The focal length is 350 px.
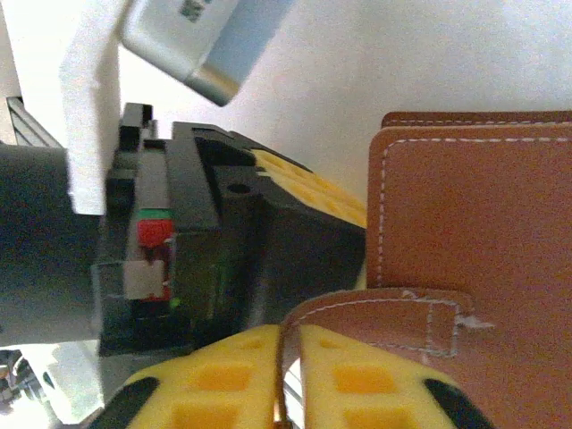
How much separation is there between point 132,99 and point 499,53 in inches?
9.25

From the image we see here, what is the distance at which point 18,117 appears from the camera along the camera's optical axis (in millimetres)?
487

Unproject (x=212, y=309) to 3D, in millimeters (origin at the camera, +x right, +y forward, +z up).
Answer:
(-15, 74, -20)

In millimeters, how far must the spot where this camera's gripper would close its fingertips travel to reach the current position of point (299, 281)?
17

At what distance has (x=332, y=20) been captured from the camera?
5.23 inches

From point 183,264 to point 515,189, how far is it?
0.258 ft

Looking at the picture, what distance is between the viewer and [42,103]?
398 millimetres

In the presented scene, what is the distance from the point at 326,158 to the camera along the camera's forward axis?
0.155 m

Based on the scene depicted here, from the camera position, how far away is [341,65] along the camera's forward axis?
0.136 metres

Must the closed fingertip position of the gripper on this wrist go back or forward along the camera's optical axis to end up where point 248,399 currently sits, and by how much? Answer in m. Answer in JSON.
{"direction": "back", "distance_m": 0.036}

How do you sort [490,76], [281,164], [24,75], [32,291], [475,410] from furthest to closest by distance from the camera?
[24,75]
[281,164]
[490,76]
[32,291]
[475,410]

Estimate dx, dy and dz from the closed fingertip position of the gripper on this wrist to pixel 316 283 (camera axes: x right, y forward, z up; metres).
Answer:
(0.008, 0.011, 0.013)

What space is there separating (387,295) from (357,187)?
0.207ft

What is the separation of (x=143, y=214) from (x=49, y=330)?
0.047m

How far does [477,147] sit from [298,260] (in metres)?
0.053

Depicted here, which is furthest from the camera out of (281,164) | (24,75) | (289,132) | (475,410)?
(24,75)

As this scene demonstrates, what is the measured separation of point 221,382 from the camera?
0.071m

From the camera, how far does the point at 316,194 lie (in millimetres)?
116

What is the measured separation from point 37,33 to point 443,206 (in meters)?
0.416

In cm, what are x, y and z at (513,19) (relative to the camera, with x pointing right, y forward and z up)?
(6.4, 9.7, 5.5)

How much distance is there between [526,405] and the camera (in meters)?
0.101

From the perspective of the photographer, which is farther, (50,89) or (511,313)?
(50,89)

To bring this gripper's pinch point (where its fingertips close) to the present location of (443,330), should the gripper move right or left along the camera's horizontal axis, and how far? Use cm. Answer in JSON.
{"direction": "right", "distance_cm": 4.3}

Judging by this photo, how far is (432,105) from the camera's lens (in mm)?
118

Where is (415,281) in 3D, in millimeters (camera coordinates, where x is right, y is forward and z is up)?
(36, 97, -18)

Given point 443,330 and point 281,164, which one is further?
point 281,164
